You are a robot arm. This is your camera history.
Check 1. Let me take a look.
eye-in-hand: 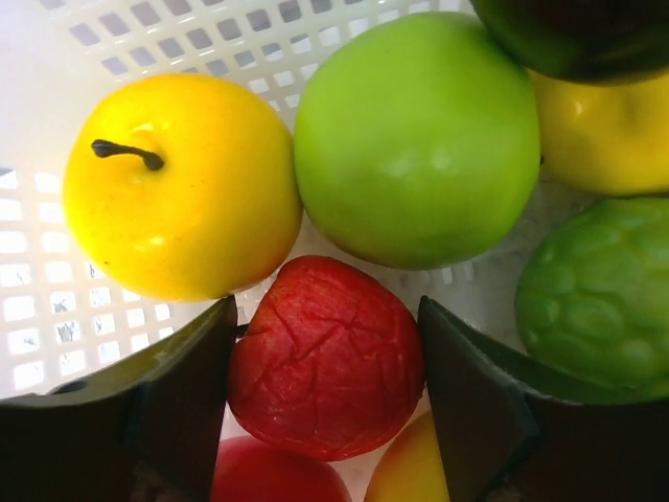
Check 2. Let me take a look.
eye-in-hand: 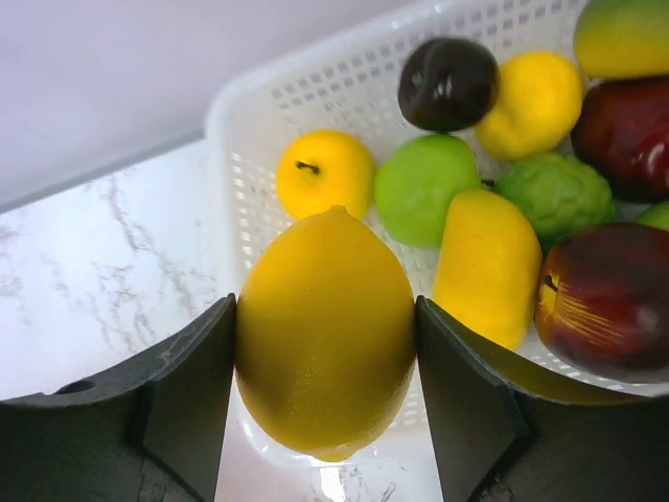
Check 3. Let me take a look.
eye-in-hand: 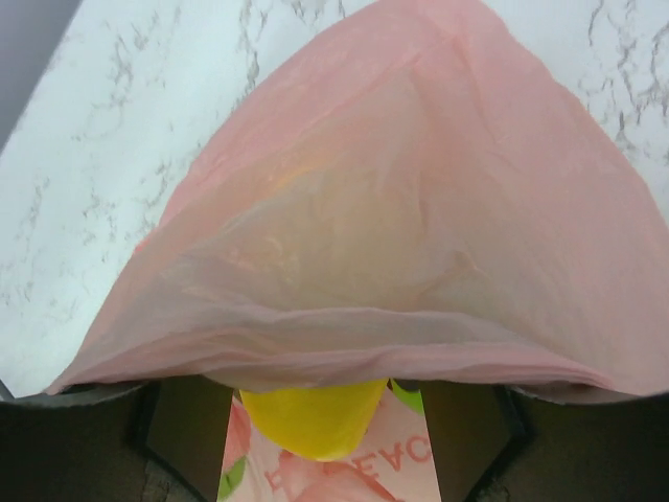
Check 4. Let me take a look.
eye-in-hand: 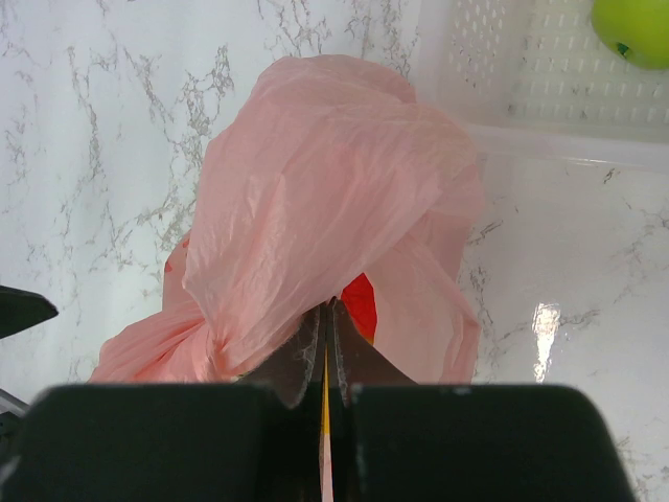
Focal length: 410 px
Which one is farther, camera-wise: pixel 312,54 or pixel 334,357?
pixel 312,54
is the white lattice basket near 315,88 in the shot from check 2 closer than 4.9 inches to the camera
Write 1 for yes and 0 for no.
0
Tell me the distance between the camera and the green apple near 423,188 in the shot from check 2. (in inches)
10.3
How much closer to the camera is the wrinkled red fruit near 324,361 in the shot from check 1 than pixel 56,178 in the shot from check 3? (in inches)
12.2
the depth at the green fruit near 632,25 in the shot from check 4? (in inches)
8.9
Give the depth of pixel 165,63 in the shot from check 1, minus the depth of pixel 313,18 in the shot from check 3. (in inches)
-7.7
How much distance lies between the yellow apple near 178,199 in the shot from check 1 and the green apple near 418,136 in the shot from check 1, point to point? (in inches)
2.7
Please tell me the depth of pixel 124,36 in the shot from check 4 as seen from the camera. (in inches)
18.4
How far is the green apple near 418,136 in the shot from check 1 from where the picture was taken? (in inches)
4.1
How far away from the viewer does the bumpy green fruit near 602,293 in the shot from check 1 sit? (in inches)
4.6
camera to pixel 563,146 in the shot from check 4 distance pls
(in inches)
11.6
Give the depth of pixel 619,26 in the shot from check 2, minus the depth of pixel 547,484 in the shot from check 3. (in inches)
6.7
